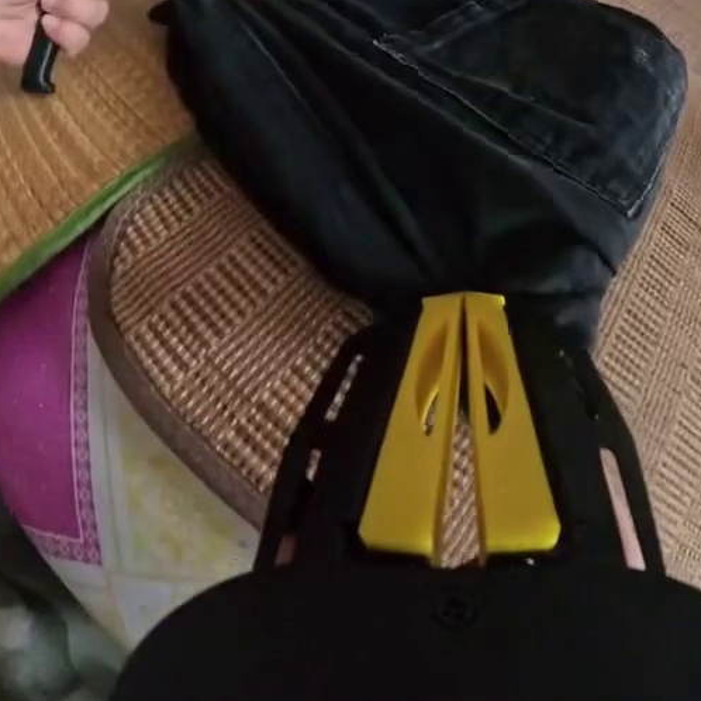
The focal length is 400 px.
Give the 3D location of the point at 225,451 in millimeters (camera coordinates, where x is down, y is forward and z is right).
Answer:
(51, 205, -65)

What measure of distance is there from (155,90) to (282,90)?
0.390 ft

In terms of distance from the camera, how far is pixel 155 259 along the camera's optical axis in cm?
22.7

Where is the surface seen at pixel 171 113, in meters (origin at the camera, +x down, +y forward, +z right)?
(-0.162, 0.253, -0.142)

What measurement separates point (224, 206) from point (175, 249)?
40 millimetres

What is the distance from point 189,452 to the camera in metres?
0.204

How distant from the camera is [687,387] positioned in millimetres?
222

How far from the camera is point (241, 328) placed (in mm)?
221

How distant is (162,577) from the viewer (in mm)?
195

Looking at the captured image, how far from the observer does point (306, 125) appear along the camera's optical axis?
21.8cm

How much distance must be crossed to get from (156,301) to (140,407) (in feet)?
0.189

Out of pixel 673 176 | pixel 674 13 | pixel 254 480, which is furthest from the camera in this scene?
pixel 674 13

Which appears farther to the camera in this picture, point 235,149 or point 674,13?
point 674,13

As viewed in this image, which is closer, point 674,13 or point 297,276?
point 297,276

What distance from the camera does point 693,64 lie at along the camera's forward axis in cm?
36.2

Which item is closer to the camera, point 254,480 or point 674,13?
point 254,480

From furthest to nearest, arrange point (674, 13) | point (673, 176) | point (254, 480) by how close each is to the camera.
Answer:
point (674, 13) → point (673, 176) → point (254, 480)

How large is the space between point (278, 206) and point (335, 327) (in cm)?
7.6

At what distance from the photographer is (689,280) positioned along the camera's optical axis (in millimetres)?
246

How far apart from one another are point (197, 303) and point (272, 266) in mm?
47

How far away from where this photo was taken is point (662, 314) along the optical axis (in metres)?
0.236

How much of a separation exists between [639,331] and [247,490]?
269 mm

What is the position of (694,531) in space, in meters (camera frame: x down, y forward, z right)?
(0.138, 0.194, 0.224)
